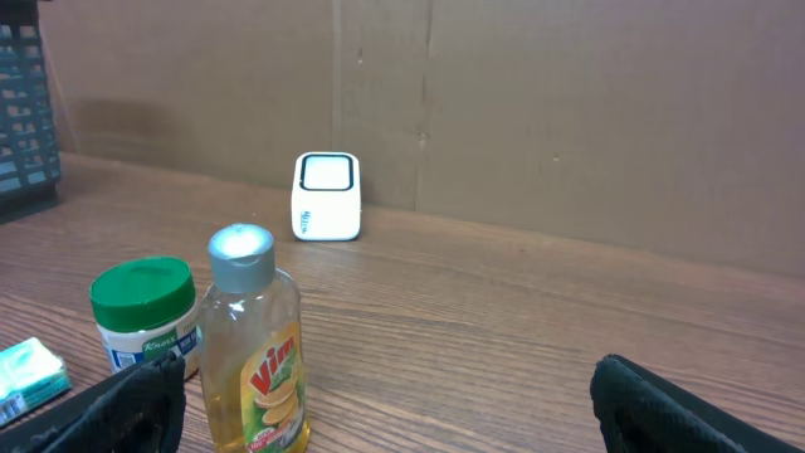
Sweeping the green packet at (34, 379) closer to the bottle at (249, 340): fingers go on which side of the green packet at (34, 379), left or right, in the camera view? left
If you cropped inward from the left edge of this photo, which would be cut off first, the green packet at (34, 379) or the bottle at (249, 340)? the green packet
